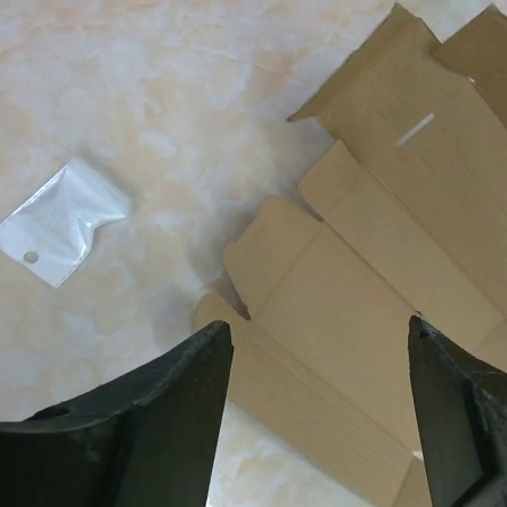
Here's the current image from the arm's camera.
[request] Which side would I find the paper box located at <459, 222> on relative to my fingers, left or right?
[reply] Right!
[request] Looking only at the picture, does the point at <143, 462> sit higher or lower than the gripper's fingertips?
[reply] In the picture, the point at <143, 462> appears lower than the gripper's fingertips.
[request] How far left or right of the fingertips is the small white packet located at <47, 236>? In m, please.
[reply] Looks like 0.170 meters to the left.
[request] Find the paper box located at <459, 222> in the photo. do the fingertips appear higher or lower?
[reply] In the photo, the fingertips appear lower than the paper box located at <459, 222>.
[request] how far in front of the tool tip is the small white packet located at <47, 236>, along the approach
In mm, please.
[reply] Looks like 114 millimeters.
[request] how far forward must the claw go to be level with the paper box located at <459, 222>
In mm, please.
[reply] The paper box located at <459, 222> is 179 millimeters ahead.
